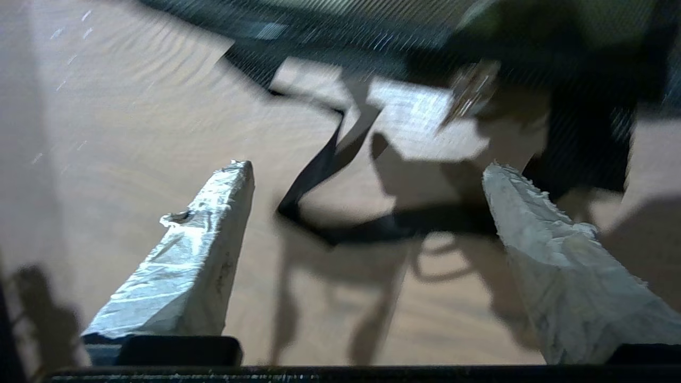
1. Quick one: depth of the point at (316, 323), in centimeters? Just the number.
36.5
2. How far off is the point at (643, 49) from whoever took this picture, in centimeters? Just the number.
20.7
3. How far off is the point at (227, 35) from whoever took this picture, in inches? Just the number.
11.4
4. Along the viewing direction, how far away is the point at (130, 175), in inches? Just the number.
15.0
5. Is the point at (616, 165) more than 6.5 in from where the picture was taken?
yes
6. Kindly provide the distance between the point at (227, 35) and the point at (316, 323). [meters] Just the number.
0.290
